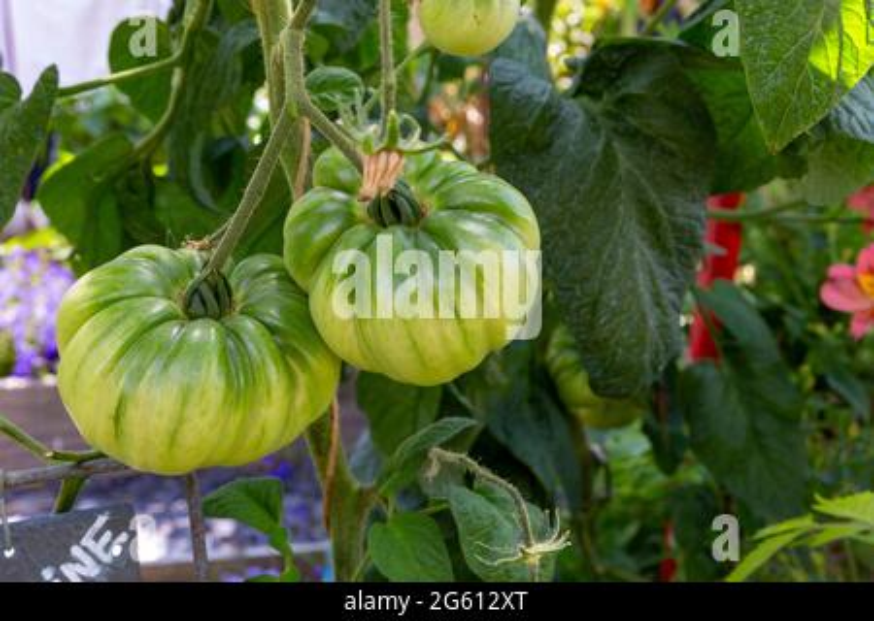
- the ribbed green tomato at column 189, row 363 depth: 59.5cm.
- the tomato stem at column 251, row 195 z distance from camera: 59.5cm.
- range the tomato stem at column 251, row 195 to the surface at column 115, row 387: 8.4cm.
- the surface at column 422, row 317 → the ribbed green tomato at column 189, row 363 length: 8.6cm.
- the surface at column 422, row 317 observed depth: 58.4cm.
